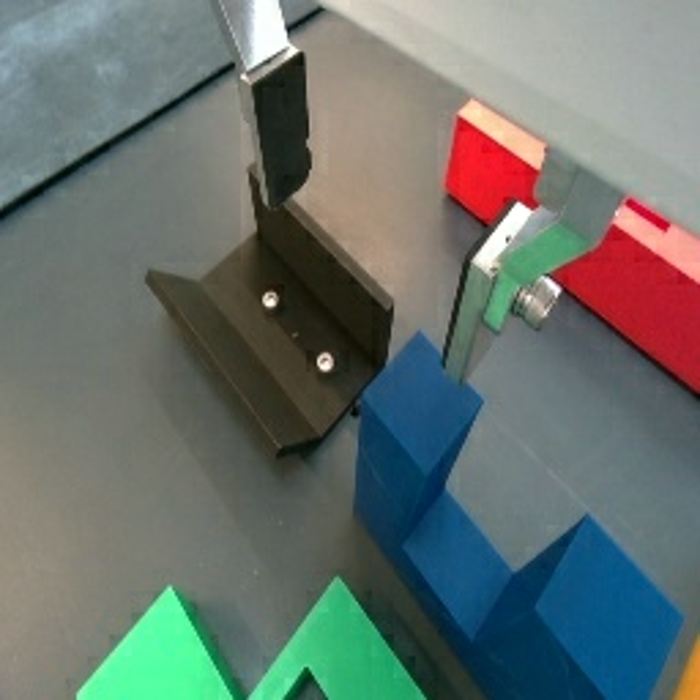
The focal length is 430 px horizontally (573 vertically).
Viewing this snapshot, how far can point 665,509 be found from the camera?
0.756ft

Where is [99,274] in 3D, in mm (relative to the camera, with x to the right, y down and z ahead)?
(-170, -39, 297)

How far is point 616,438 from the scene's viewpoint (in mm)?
247

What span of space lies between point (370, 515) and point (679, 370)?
20.4 centimetres

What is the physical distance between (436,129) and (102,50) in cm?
27.9

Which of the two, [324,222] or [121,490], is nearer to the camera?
[121,490]

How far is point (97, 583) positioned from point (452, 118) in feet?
1.179

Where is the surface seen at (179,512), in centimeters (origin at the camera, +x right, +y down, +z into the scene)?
(-8.8, 6.6, 23.0)

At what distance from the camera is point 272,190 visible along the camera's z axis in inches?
5.76

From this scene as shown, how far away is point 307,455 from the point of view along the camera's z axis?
0.798ft

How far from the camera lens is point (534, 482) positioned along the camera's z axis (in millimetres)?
236

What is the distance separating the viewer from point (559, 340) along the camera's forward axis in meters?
0.275

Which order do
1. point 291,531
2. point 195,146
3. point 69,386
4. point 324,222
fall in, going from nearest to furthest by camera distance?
point 291,531 → point 69,386 → point 324,222 → point 195,146

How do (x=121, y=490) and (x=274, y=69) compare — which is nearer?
(x=274, y=69)

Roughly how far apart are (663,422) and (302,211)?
235 mm

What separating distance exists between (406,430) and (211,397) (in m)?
0.154

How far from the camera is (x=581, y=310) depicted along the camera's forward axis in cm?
28.5

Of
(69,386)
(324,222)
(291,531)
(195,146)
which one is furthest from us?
(195,146)

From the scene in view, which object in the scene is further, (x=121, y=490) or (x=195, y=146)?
(x=195, y=146)

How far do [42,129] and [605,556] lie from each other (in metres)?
0.408

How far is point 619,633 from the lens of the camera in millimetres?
116

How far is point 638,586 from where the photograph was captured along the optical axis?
0.121 metres

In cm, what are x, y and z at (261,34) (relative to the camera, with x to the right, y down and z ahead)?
(-2.3, -6.8, 12.1)
